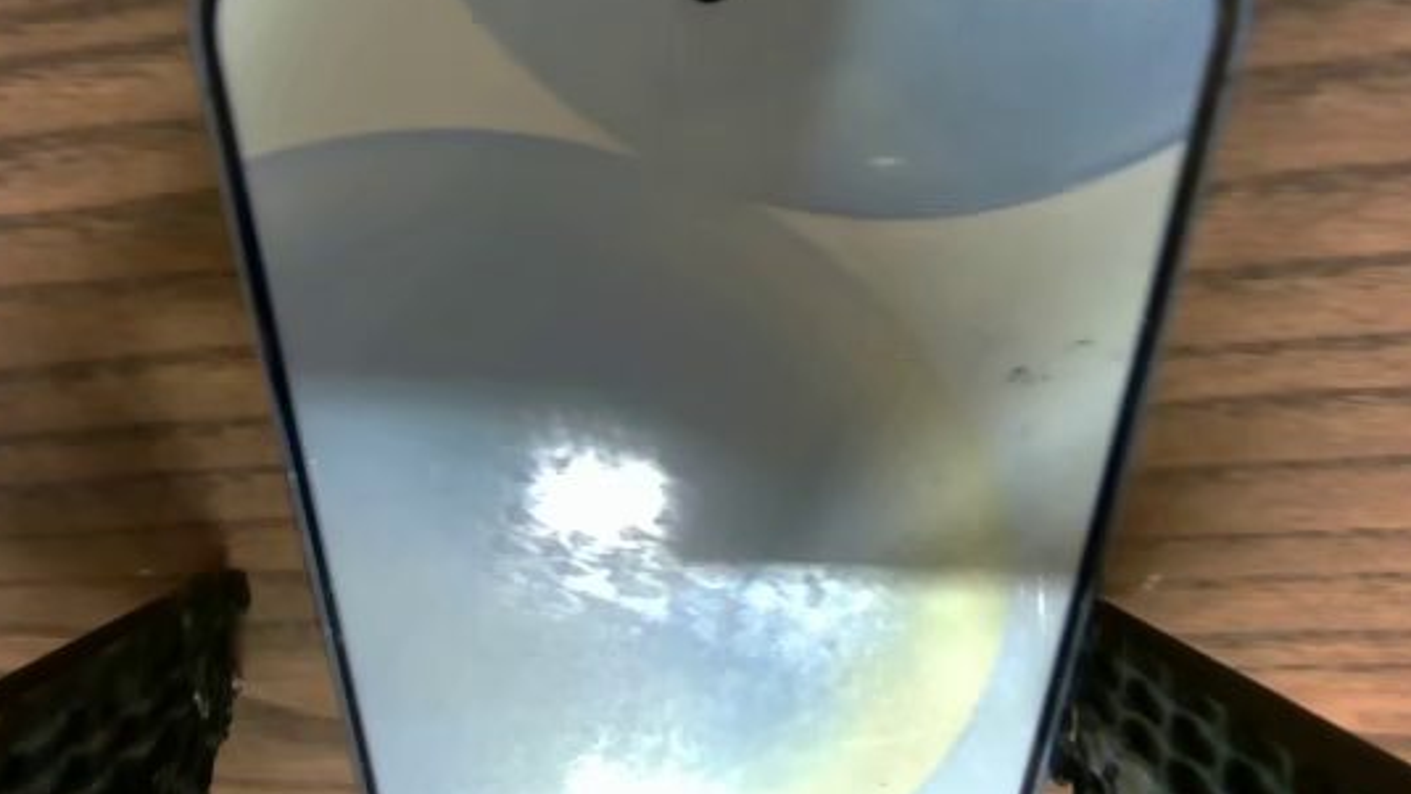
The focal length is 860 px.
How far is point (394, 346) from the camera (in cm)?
7.6
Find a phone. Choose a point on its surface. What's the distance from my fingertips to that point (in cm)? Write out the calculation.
Where the fingertips would meet: pixel (634, 635), depth ≈ 9.5 cm
Phone: pixel (713, 167), depth ≈ 6.8 cm
Ahead = object depth - fingertip depth = 6.8 - 9.5 = -2.7 cm
Right of the fingertips ≈ 0.7 cm
Down from the fingertips ≈ -4.7 cm
Straight-line distance = √(ahead² + right² + down²) = √((-2.7)² + 0.7² + (-4.7)²) = 5.5 cm
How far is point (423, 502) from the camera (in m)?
0.08
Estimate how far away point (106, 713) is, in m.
0.08
